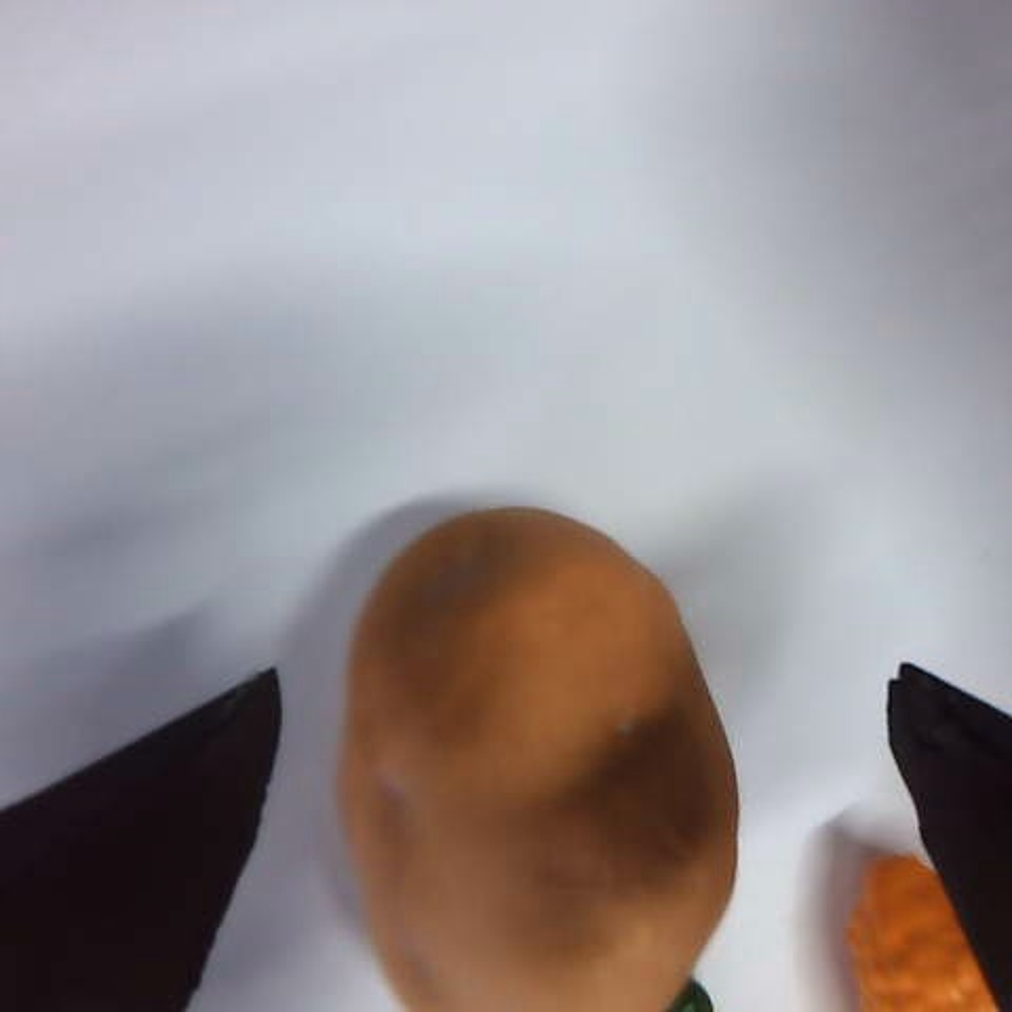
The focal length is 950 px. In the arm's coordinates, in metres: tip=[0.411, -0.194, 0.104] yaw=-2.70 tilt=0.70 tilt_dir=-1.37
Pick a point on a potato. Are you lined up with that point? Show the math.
Potato: at (538, 785)
Spot straight below the gripper: (555, 721)
Gap right in the image ≈ -0.002 m
Gap up in the image ≈ -0.010 m
Image right, in the arm's axes = (cos(yaw), sin(yaw)) = (cos(-2.70), sin(-2.70)) = (-0.904, -0.427)
Image up, in the arm's axes = (-sin(yaw), cos(yaw)) = (0.427, -0.904)
Move = gap right * image right + gap up * image up = -0.002 * (-0.904, -0.427) + (-0.010) * (0.427, -0.904) = (-0.002, 0.010) m
Goal = tip + move = (0.411, -0.194) + (-0.002, 0.010) = (0.409, -0.184) m
Length of the move = sqrt((-0.002)^2 + 0.010^2) = 0.010 m
Lined up (within 0.02 m)? 0.010 < 0.02, so yes
